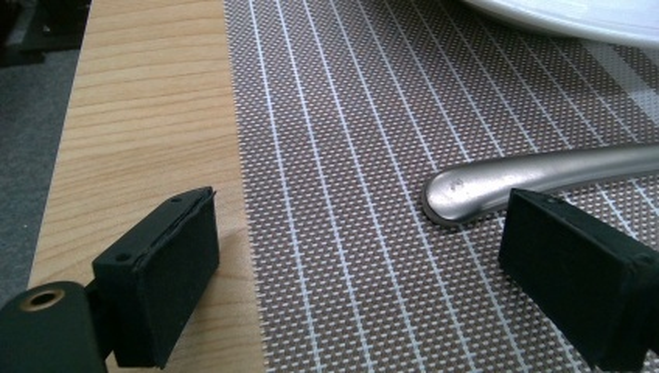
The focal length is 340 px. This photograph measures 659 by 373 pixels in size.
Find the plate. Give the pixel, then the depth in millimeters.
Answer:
(575, 16), 103 millimeters

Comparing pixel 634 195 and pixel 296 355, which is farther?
pixel 634 195

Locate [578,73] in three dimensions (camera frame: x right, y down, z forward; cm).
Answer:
(10.4, -4.6, 13.8)

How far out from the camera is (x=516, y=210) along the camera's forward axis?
0.081 meters

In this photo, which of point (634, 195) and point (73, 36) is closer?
point (634, 195)

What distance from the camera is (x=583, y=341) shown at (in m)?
0.065

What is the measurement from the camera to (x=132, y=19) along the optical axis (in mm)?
157

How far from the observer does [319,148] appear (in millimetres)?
120

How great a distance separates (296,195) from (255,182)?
15 mm

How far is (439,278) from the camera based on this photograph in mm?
97

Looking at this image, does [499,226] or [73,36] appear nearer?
[499,226]

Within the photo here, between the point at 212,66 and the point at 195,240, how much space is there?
93mm

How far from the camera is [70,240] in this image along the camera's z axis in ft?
0.338

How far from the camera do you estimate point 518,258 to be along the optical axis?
0.081 meters

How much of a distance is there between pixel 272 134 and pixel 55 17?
140.6cm

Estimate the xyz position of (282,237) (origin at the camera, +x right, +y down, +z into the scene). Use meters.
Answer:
(-0.014, 0.016, 0.104)

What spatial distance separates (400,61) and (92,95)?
0.126 meters

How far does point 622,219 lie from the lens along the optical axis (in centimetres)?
10.6
